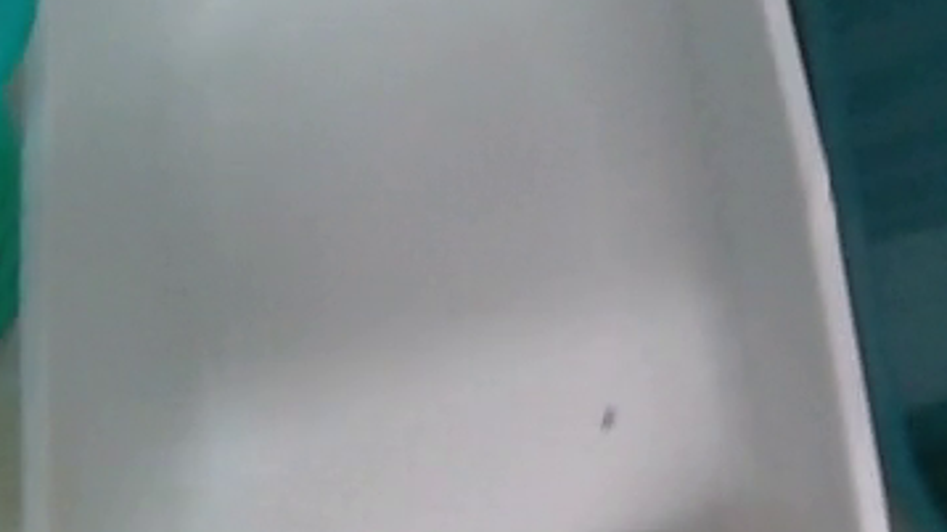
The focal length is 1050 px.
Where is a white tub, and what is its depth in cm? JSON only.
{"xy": [440, 337], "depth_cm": 27.2}
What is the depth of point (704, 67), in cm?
26.8
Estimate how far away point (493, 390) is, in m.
0.269
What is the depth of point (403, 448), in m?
0.265
